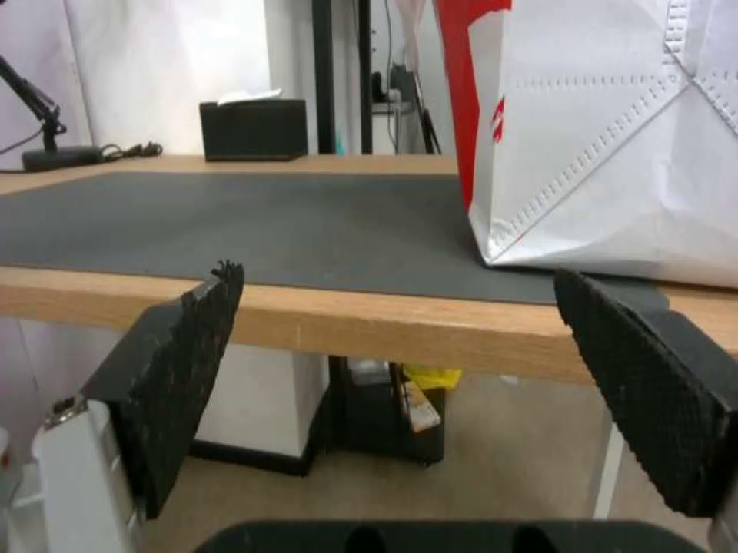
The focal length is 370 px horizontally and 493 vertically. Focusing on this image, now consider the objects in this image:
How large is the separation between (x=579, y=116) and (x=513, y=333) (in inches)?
4.33

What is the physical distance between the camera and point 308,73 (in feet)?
3.615

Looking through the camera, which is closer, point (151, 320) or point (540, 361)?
point (151, 320)

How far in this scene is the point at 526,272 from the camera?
9.83 inches

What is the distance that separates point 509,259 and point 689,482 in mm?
180

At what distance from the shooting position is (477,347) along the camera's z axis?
20.3 centimetres

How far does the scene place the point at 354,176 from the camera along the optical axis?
1.971 feet

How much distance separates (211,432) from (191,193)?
2.954 feet

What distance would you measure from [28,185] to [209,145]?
1.011 ft

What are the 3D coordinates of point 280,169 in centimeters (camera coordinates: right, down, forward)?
(-17.1, -15.3, 69.8)

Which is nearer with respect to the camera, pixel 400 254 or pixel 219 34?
pixel 400 254

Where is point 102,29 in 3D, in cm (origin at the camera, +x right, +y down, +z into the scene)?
(-68.4, -47.5, 93.5)

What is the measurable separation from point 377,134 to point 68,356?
1489mm

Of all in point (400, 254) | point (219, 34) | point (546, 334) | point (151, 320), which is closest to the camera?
point (151, 320)

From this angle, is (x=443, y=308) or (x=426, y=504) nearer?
(x=443, y=308)

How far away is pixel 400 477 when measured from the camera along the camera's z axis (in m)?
1.135

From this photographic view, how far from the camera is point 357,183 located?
54.7cm

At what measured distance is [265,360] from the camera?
1.137 metres

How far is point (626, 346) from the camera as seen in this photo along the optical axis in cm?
9.1

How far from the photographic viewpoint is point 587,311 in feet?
0.352

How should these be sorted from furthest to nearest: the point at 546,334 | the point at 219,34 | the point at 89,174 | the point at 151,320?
the point at 219,34 > the point at 89,174 > the point at 546,334 > the point at 151,320

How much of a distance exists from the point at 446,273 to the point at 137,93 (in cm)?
102.8

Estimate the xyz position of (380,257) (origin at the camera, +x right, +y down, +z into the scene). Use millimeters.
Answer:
(7, -11, 287)
